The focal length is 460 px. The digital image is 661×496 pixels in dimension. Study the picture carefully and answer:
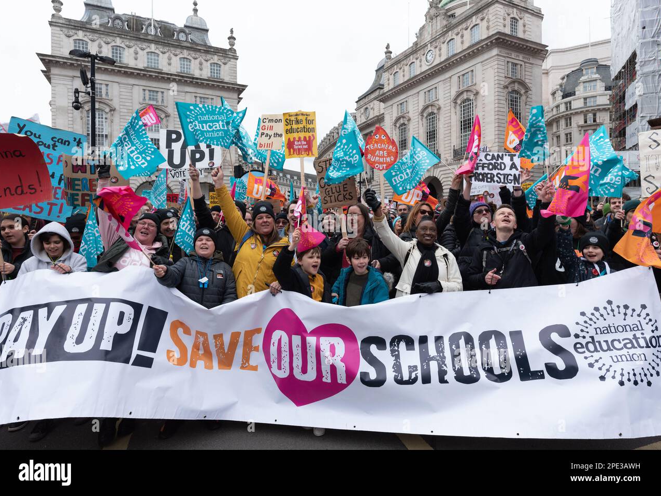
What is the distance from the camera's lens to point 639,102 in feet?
99.4

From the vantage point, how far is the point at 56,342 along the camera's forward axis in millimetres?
3763

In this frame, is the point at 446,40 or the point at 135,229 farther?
the point at 446,40

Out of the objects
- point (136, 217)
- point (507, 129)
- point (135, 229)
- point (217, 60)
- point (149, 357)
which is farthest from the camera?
point (217, 60)

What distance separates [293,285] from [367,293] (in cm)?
71

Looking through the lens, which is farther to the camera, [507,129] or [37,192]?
[507,129]

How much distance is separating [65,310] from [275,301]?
1788 millimetres

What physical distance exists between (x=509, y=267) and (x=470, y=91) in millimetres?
39433

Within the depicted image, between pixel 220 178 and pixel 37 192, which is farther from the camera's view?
pixel 220 178

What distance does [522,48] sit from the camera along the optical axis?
3829cm

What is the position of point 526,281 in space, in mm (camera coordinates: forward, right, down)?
(4137, 1760, 298)

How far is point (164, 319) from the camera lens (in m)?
4.06

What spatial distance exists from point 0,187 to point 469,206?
4.88m

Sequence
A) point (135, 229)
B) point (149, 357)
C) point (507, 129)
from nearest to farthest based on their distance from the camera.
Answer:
point (149, 357) → point (135, 229) → point (507, 129)

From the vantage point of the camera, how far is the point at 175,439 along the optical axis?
3.86 metres

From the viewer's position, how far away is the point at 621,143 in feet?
141

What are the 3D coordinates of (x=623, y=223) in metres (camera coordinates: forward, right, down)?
(6.56, 4.18, -0.35)

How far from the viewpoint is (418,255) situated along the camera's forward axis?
4498mm

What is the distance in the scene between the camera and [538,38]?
39886 mm

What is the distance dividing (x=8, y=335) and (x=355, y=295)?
3001 millimetres

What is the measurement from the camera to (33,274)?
4.13m

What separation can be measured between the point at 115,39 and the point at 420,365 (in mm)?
52540

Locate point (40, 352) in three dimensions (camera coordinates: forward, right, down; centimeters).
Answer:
(372, -234, 85)
